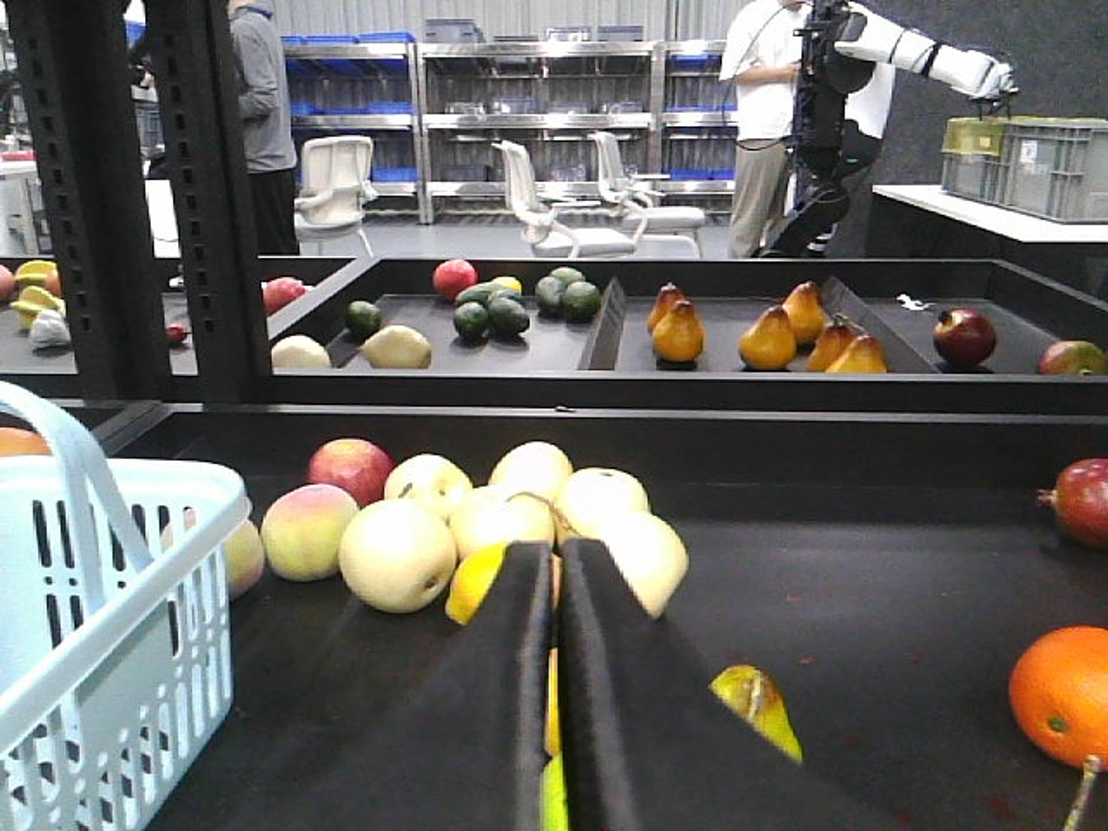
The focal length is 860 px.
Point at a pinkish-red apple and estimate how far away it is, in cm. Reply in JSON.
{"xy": [456, 276], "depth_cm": 156.8}
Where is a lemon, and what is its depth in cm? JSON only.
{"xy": [475, 575], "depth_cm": 59.3}
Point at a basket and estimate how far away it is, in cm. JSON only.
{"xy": [113, 605], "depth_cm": 38.2}
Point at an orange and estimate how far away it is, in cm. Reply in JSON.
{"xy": [1060, 679], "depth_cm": 47.9}
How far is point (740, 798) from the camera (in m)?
0.061
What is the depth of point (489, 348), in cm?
131.1
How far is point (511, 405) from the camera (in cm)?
96.2
